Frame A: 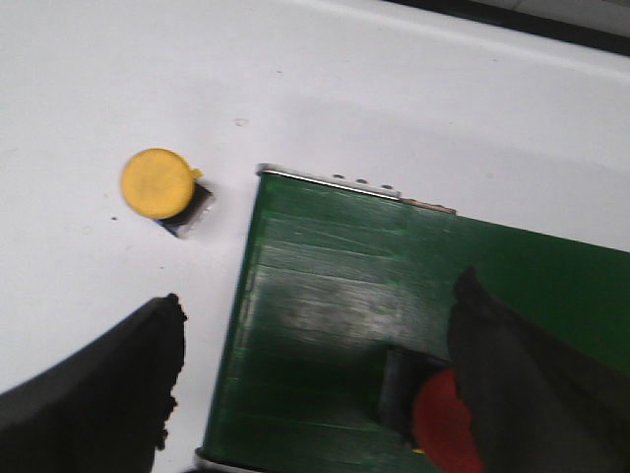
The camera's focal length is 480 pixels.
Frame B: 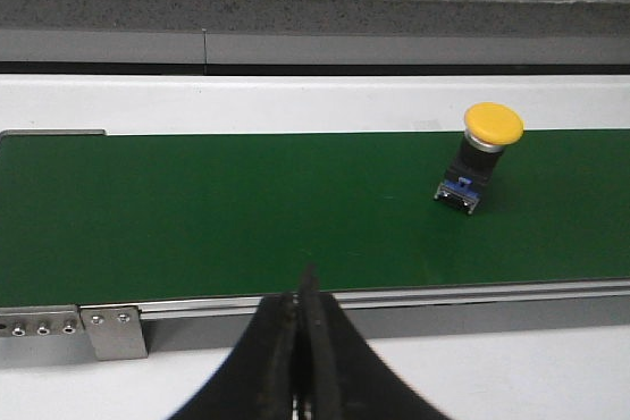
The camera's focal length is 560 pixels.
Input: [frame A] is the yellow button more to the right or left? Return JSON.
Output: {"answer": "left"}
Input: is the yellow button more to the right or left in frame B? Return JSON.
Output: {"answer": "right"}
